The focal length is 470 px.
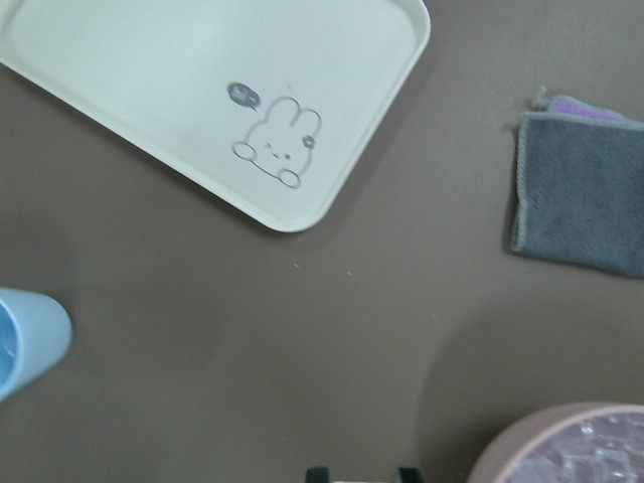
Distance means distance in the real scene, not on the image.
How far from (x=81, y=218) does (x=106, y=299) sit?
66 mm

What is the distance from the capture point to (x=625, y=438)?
0.982ft

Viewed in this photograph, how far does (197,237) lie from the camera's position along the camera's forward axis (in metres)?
0.363

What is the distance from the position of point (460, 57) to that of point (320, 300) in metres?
0.229

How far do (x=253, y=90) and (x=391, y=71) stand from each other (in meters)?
0.113

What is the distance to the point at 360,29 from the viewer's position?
378 mm

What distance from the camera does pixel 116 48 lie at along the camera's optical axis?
1.216 feet

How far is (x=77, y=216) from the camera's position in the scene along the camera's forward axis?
36.1 centimetres

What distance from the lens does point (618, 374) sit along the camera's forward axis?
0.368 metres

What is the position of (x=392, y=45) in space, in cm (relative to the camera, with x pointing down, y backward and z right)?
(-15.8, -37.8, 5.7)

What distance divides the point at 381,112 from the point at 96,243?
0.245 meters

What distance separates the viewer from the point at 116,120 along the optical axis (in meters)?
0.364

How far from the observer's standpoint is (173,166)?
0.356 m

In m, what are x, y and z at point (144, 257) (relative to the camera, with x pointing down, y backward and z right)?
(0.013, -0.361, -0.139)

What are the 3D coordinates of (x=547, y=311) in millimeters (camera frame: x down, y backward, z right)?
(57, -370, 179)

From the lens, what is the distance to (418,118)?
37.7cm

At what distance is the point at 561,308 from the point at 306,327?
204mm

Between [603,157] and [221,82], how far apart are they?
31.0cm

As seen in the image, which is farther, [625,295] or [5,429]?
[625,295]
